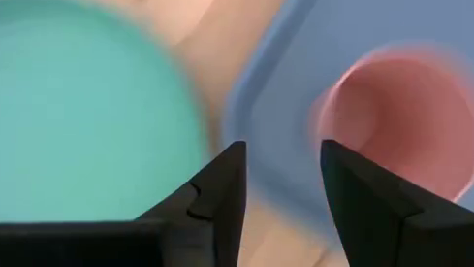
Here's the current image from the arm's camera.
Lateral shift needed to align the end effector with the pink cup? I need it in centimetres.
Answer: 9.3 cm right
Along the line the hand is pointing, how far ahead of the fingertips does the pink cup lie? I need it in centimetres.
Answer: 10.4 cm
